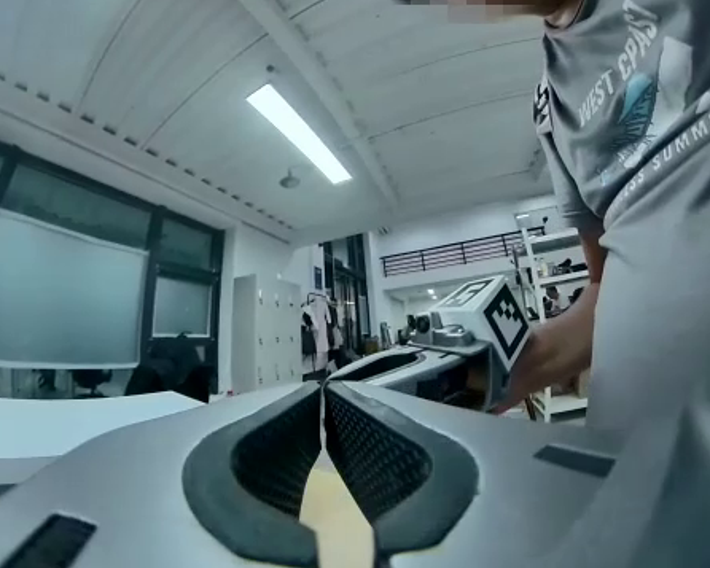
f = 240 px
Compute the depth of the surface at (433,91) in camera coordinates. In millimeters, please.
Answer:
About 1625 mm.
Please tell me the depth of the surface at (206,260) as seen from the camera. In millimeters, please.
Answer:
About 2919 mm.
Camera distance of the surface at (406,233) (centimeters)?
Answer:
About 532.5 cm.
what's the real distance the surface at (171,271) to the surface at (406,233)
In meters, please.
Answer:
About 4.584 m.
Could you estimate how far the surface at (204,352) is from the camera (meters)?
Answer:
About 2.690 m.
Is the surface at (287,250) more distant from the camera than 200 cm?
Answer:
Yes.
